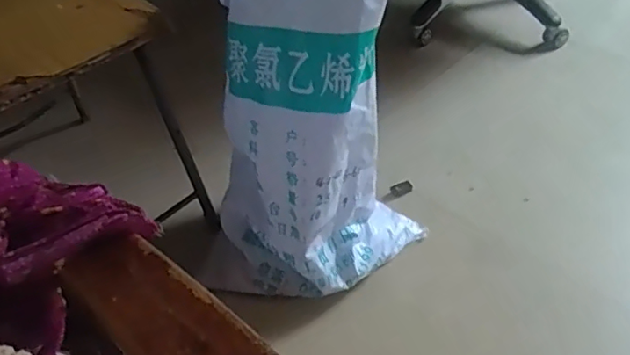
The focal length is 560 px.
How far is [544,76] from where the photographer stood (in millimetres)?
1472

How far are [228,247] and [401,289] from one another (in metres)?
0.35

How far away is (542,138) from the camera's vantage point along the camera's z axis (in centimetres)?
131.2

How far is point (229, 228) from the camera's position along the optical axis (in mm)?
1076

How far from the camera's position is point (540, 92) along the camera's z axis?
1.42 metres

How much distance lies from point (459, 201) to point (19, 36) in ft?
2.94

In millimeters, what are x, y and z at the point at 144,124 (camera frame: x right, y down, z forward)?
(-439, -138, 1456)

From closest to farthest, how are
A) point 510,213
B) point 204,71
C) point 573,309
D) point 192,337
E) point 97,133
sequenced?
1. point 192,337
2. point 573,309
3. point 510,213
4. point 97,133
5. point 204,71

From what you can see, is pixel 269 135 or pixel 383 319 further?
pixel 383 319

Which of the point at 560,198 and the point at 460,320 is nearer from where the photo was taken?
the point at 460,320

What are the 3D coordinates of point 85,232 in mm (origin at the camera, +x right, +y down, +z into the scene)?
(-226, 54, 563)

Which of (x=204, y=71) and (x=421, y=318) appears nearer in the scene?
(x=421, y=318)

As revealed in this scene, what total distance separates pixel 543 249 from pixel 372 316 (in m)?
0.37

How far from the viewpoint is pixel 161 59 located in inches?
63.94

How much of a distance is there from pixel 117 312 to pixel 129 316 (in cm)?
1.7

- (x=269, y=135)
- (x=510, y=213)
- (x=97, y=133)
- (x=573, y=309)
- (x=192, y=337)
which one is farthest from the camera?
(x=97, y=133)

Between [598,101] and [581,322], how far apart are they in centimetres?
62.9

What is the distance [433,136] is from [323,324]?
551mm

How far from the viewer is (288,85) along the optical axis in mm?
839

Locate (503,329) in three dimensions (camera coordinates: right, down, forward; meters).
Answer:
(0.340, 0.273, 1.017)

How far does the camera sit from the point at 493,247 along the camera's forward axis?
1.14 m

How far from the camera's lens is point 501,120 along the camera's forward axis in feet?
4.49

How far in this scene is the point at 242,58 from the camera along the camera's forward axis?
0.87 m
